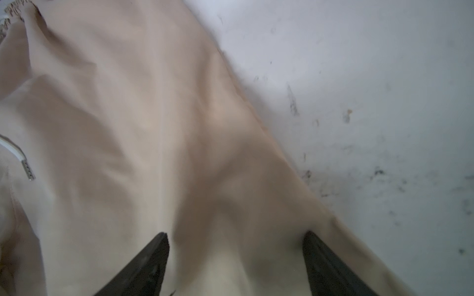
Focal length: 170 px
Operator: Please give the horizontal and the vertical move that line up the jaws with the beige cloth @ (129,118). (Unit: centimeters) Just the number. Use signs: + is right and up.
Robot: -8.3, 4.6
Operator: How far forward is the beige cloth, measured from the fingertips along where the gripper points? (Unit: centimeters) Just the number.
Robot: 6.6
